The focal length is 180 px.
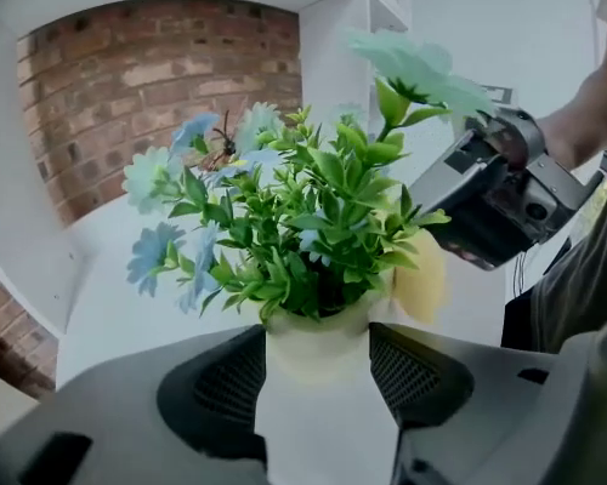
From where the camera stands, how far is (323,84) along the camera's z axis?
0.41 meters

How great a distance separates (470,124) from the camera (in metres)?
0.10

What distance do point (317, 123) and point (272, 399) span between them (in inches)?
24.34

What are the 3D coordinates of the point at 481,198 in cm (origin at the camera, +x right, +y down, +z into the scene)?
(15.5, -3.8, 11.7)

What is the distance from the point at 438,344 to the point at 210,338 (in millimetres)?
92

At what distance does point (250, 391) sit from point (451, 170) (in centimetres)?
18.6

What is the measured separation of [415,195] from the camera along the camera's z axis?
4.89 inches

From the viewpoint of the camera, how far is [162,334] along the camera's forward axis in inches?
6.57

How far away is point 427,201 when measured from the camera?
117mm

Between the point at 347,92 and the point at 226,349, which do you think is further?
the point at 347,92

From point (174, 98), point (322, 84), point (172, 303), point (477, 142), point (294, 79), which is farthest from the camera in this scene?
point (294, 79)

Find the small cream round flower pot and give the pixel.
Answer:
[315, 343]

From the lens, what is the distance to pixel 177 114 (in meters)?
0.35

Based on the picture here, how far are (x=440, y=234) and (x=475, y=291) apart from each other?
0.12 m

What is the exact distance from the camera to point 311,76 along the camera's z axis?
418mm

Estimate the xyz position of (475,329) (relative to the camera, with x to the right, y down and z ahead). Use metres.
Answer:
(0.180, 0.096, 0.139)

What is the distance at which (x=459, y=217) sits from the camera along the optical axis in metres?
0.13

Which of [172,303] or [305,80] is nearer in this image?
[172,303]
